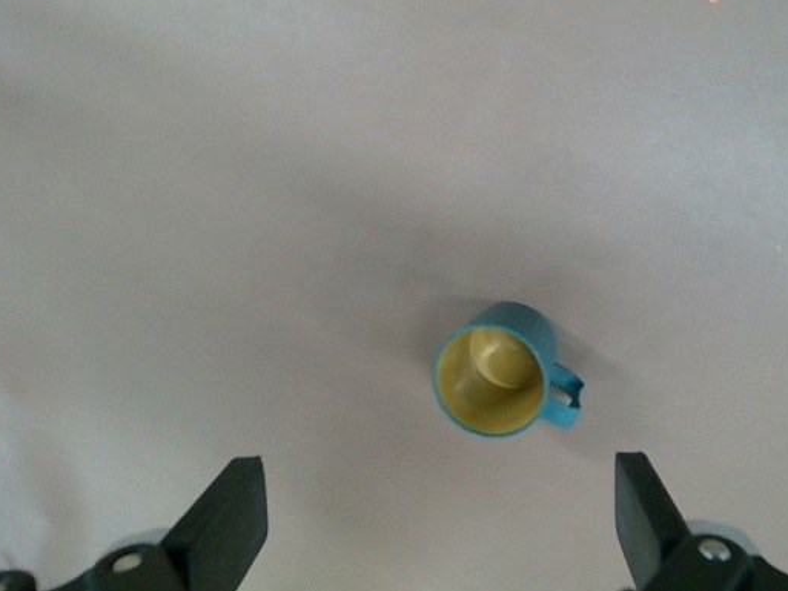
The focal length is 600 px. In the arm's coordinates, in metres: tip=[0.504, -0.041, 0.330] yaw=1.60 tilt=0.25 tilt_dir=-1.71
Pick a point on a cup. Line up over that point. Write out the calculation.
Cup: pixel (498, 376)
Going straight down, the gripper lands at: (564, 290)
Error right in the image ≈ -0.052 m
Error up in the image ≈ -0.071 m
Image right, in the arm's axes = (cos(yaw), sin(yaw)) = (cos(1.60), sin(1.60)) = (-0.029, 1.000)
Image up, in the arm's axes = (-sin(yaw), cos(yaw)) = (-1.000, -0.029)
Move = error right × image right + error up × image up = -0.052 × (-0.029, 1.000) + (-0.071) × (-1.000, -0.029) = (0.073, -0.050) m
Target = tip + move = (0.504, -0.041) + (0.073, -0.050) = (0.577, -0.091) m
Length of the move = √(0.073² + (-0.050)²) = 0.088 m
Already lined up (within 0.02 m)? 0.088 ≥ 0.02, so no
